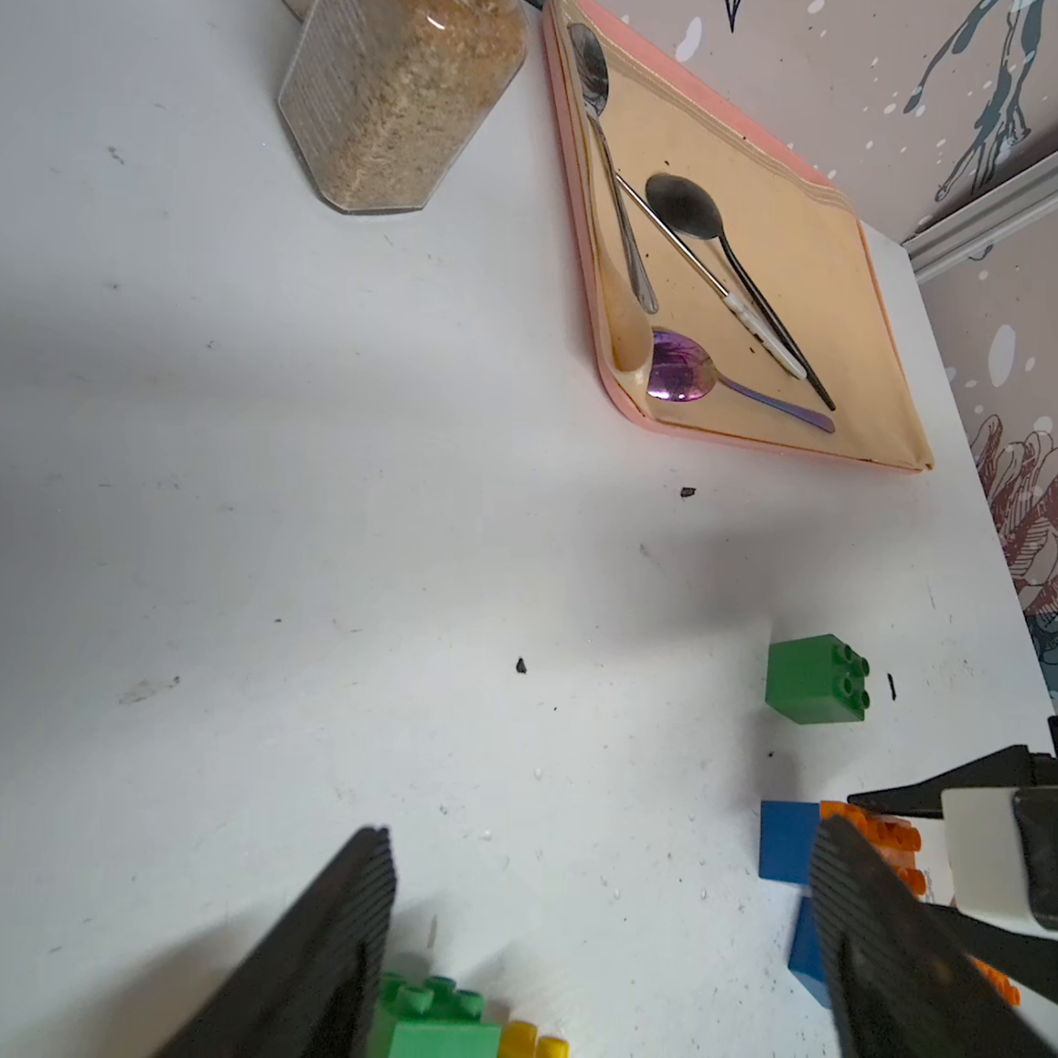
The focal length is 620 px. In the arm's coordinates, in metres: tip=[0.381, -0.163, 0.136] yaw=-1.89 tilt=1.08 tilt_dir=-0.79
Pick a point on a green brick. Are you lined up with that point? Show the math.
Green brick: pixel (816, 678)
Spot straight below the gripper: (324, 827)
Offset right in the image ≈ 0.221 m
Offset up in the image ≈ 0.059 m
Image right, in the arm's axes = (cos(yaw), sin(yaw)) = (cos(-1.89), sin(-1.89)) = (-0.314, -0.949)
Image up, in the arm's axes = (-sin(yaw), cos(yaw)) = (0.949, -0.314)
Move = offset right * image right + offset up * image up = 0.221 * (-0.314, -0.949) + 0.059 * (0.949, -0.314) = (-0.013, -0.228) m
Target = tip + move = (0.381, -0.163) + (-0.013, -0.228) = (0.368, -0.391) m
Distance to move = sqrt((-0.013)^2 + (-0.228)^2) = 0.228 m
Lined up (within 0.02 m)? 0.228 >= 0.02, so no
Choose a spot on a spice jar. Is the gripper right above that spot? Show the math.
Spice jar: pixel (413, 31)
Spot straight below the gripper: (324, 827)
Offset right in the image ≈ -0.040 m, after correcting for the viewing angle (in raw pixels, the point is right of the landing spot)
Offset up in the image ≈ 0.197 m
Image right, in the arm's axes = (cos(yaw), sin(yaw)) = (cos(-1.89), sin(-1.89)) = (-0.314, -0.949)
Image up, in the arm's axes = (-sin(yaw), cos(yaw)) = (0.949, -0.314)
Move = offset right * image right + offset up * image up = -0.040 * (-0.314, -0.949) + 0.197 * (0.949, -0.314) = (0.200, -0.024) m
Target = tip + move = (0.381, -0.163) + (0.200, -0.024) = (0.581, -0.187) m
Distance to move = sqrt(0.200^2 + (-0.024)^2) = 0.201 m
Lined up (within 0.02 m)? 0.201 >= 0.02, so no
